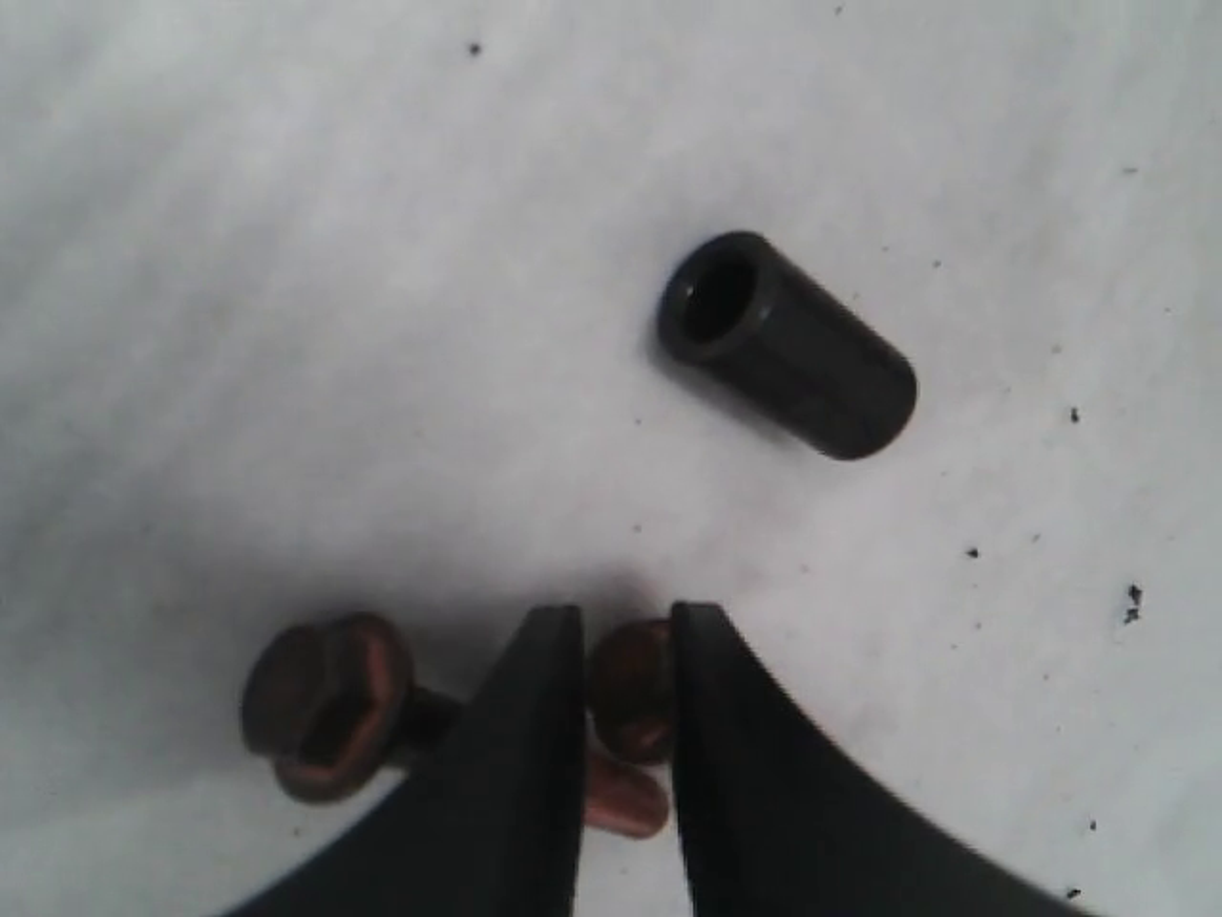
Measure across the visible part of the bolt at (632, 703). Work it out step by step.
True span: about 1.8 cm
Endpoints: (632, 621), (632, 763)
Apparent span = 763 - 621 = 142 px
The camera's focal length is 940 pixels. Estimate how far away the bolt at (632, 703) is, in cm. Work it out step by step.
Distance = focal length * true span / apparent span = 940 * 1.8 / 142 = 11.9 cm
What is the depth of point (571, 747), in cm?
10.0
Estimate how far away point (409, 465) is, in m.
0.108
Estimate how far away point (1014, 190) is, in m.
0.142
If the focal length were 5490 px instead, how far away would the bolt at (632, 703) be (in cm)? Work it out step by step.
Distance = focal length * true span / apparent span = 5490 * 1.8 / 142 = 69.6 cm
